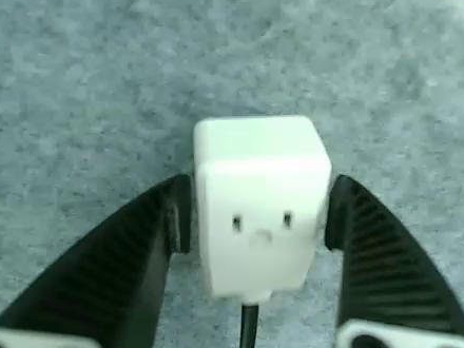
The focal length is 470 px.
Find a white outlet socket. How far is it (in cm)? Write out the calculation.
Pixel: (259, 155)
Edge pixels: (197, 212), (324, 208)
Size in the image = √((324 − 197)² + (212 − 208)²) = 127 px
Real size ≈ 3.1 cm
Depth = focal length × real size / size in the image = 470 × 3.1 / 127 = 11.5 cm
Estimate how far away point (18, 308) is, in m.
0.081
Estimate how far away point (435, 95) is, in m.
0.133
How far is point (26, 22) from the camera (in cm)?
12.1
